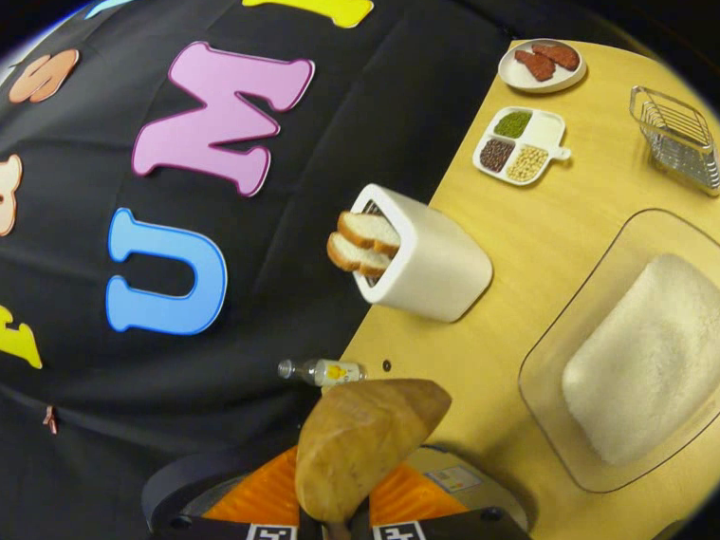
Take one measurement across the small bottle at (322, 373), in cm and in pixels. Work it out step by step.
True span: about 18.7 cm
Edges: (278, 373), (365, 373)
Span in the image = 365 - 278 = 87 px
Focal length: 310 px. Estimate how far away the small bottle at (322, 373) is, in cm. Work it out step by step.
Distance = focal length * true span / span in the image = 310 * 18.7 / 87 = 66.6 cm
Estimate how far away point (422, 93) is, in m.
0.515
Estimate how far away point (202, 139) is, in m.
0.505
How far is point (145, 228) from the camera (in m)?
0.573
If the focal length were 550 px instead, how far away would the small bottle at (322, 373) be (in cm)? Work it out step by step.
Distance = focal length * true span / span in the image = 550 * 18.7 / 87 = 118.2 cm
